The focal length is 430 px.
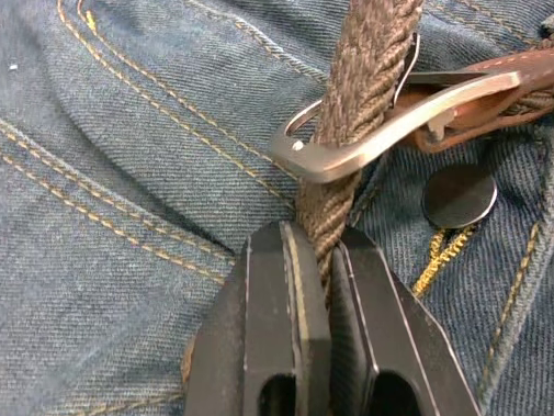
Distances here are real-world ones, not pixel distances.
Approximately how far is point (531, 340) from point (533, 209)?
0.087 ft

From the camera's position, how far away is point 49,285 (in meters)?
0.099

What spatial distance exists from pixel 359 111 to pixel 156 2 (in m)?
0.098

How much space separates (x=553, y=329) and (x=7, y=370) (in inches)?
4.39

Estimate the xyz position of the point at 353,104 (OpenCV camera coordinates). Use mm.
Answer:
(14, -19, 78)

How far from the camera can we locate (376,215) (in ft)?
0.324

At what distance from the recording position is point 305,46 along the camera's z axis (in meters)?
0.126

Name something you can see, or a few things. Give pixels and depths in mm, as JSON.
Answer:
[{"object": "buckle", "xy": [376, 136], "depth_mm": 74}, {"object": "braided belt", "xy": [360, 92], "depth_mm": 77}]

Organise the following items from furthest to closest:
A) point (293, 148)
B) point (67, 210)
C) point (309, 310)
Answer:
point (67, 210) > point (293, 148) > point (309, 310)

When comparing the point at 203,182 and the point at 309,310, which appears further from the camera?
the point at 203,182

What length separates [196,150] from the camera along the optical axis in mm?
109

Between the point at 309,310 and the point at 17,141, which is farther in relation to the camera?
the point at 17,141

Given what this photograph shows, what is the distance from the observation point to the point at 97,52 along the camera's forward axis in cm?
13.3

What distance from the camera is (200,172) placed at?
10.5cm

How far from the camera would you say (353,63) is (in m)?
0.081

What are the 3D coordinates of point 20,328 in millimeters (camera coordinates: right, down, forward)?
(-56, 26, 95)

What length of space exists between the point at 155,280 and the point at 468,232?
0.069 meters

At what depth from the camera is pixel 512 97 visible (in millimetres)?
85
